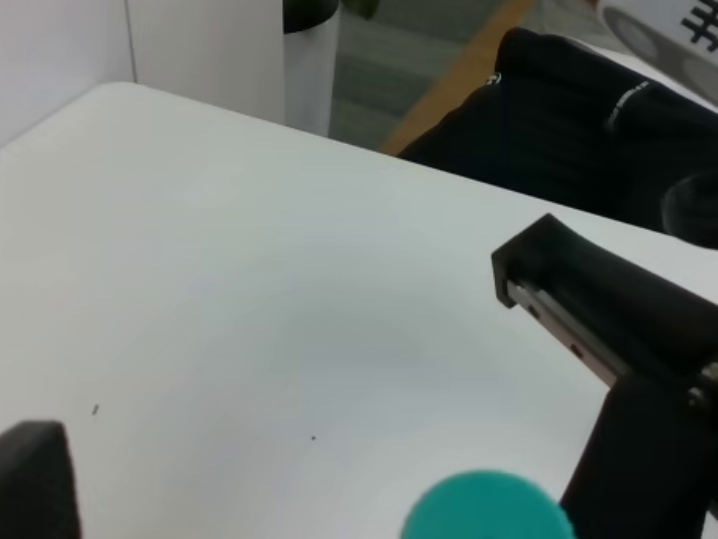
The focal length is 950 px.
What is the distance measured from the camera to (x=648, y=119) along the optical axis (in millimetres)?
1085

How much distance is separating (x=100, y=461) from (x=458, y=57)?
2.082 meters

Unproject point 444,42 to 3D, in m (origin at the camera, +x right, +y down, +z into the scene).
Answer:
(0.227, -0.606, 2.518)

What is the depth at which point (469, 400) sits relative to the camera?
0.580 meters

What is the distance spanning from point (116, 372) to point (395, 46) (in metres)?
2.030

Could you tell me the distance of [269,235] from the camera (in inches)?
27.23

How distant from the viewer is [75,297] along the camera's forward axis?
24.48 inches

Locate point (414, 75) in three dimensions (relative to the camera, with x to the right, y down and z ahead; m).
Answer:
(0.139, -0.486, 2.362)

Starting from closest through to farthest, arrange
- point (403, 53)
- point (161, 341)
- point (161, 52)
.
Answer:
point (161, 341), point (161, 52), point (403, 53)

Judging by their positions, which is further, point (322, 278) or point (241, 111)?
point (241, 111)

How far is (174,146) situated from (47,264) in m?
0.170

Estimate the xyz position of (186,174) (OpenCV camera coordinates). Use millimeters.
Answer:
(-133, -74, 742)

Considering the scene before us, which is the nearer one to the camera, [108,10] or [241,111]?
[108,10]

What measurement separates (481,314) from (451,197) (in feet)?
0.454

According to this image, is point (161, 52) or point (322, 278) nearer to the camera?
point (322, 278)

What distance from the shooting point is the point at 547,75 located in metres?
1.158

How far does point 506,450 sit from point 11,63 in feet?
1.528

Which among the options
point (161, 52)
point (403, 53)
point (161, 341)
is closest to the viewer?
point (161, 341)

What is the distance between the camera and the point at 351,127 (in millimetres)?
2141

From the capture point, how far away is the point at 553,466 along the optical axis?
0.546 m

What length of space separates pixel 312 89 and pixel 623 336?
1425 millimetres

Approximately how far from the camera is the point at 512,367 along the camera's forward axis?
606 mm

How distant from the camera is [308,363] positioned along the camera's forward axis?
0.593 metres
